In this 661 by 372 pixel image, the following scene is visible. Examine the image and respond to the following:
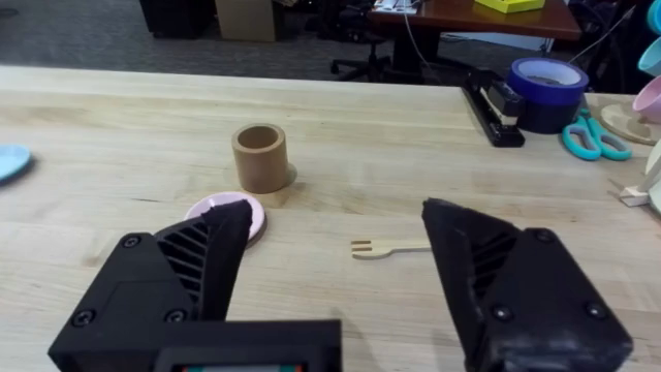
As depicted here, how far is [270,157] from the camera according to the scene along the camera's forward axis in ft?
1.306

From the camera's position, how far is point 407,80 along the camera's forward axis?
1476 millimetres

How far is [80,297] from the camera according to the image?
32.5 centimetres

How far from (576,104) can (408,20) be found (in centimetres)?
89.8

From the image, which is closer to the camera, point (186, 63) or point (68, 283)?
point (68, 283)

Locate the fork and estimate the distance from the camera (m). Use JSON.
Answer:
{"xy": [387, 248], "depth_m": 0.360}

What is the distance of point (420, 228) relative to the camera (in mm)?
386

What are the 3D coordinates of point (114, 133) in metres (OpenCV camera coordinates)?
(-0.304, -0.064, 0.520)

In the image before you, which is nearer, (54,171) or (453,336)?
(453,336)

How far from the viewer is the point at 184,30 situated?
3195 millimetres

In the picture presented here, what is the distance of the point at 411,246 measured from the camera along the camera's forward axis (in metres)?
0.362

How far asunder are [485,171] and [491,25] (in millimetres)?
963

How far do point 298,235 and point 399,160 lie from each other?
6.69 inches

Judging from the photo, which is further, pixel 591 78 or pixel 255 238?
pixel 591 78

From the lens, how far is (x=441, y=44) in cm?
306.0

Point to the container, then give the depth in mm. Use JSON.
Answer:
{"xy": [259, 158], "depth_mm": 395}

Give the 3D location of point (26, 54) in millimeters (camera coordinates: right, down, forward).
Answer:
(-2459, -1007, 3003)

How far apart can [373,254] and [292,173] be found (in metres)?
0.153

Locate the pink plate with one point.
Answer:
(257, 219)

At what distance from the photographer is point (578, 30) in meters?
1.153
